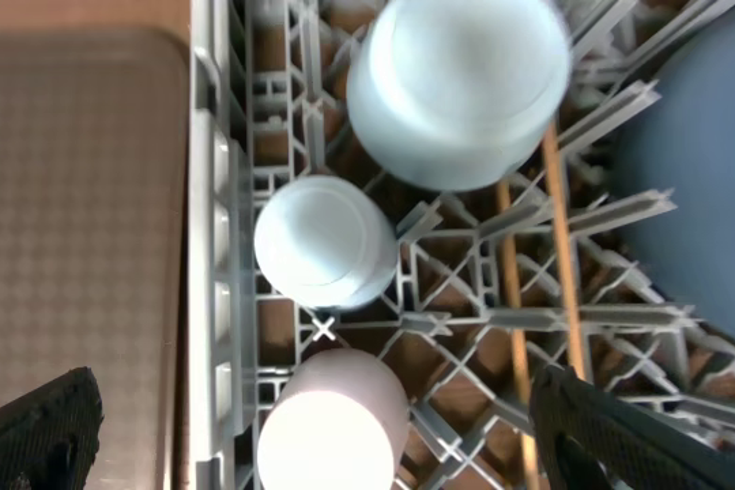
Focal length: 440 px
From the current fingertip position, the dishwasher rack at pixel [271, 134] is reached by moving 2.5 cm to the left, 1.3 cm up and 23.5 cm forward.
